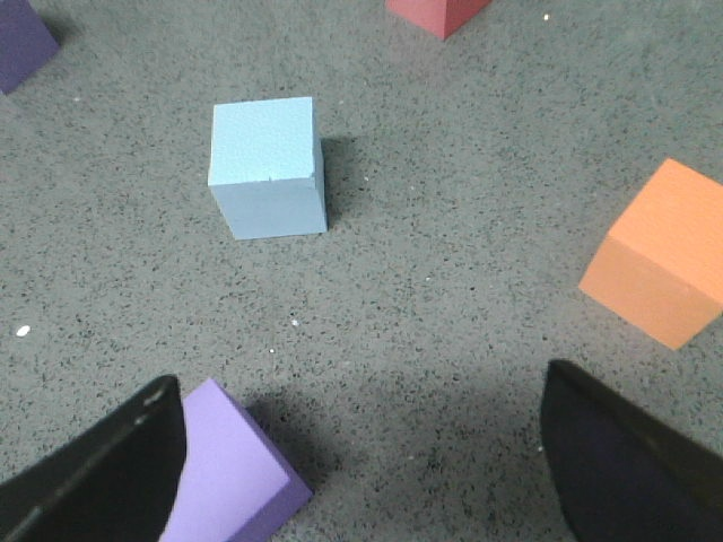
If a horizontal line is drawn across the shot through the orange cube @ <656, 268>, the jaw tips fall below it.
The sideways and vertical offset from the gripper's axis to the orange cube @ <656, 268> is 13.7 cm right and 2.7 cm down.
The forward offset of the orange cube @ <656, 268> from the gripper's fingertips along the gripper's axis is 15.0 cm.
